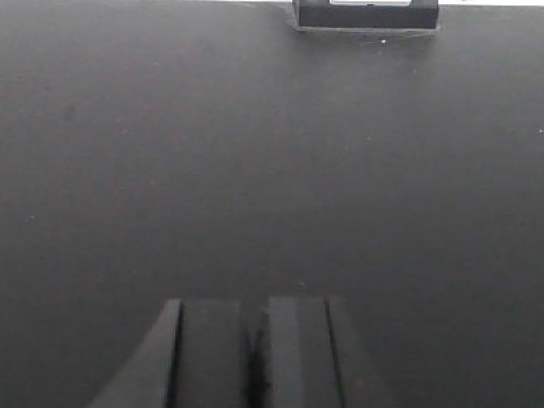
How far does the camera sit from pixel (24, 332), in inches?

Roughly 12.9 inches.

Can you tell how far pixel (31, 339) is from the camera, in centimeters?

Roughly 32.4 centimeters.

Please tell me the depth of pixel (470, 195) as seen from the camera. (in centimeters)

Roughly 44.5 centimeters.

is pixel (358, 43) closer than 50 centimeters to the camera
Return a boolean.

False

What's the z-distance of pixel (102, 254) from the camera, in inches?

Roughly 15.0 inches.

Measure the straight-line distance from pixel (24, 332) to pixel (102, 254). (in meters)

Roughly 0.066 meters.

